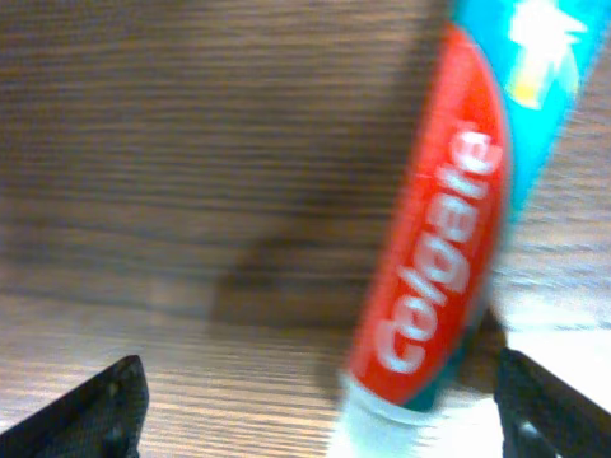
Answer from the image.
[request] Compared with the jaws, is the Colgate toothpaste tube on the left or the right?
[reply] Right
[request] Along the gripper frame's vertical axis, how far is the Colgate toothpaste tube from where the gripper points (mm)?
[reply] Up by 71 millimetres
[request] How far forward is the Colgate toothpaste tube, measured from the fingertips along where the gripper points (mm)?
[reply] 5 millimetres
